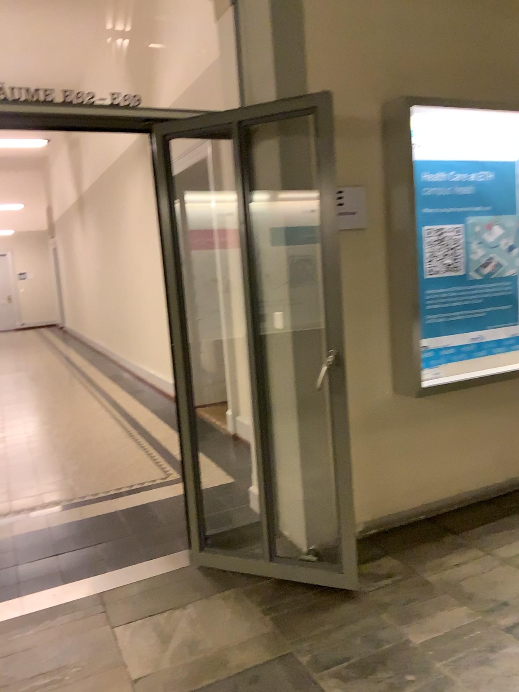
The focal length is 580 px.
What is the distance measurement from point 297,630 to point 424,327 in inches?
64.3

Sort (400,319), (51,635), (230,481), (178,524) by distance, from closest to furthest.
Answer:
(51,635)
(400,319)
(178,524)
(230,481)

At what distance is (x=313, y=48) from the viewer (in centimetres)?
270

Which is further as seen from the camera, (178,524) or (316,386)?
(178,524)

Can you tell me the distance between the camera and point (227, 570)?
2.72m

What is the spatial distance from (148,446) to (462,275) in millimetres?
2876

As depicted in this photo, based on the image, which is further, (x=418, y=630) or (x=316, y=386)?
(x=316, y=386)

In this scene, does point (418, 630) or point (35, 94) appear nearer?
point (418, 630)

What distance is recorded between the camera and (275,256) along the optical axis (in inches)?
111

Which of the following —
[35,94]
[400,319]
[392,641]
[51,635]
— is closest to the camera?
[392,641]

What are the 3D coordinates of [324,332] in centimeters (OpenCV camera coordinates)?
(27, -2, 235)

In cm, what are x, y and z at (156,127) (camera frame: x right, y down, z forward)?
(-47, -98, 268)

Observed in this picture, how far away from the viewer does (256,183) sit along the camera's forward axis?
2.79 m

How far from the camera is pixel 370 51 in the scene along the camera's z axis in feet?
9.32

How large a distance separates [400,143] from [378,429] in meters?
1.47

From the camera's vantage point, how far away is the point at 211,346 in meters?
4.79

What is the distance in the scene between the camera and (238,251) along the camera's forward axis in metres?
2.45

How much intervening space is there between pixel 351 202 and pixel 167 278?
3.24ft

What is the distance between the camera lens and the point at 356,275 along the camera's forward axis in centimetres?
292

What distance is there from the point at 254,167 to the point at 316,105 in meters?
0.61

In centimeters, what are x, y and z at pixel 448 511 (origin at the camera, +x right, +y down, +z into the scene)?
(108, 98, 328)

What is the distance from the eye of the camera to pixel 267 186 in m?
2.80

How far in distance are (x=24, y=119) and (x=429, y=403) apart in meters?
2.47
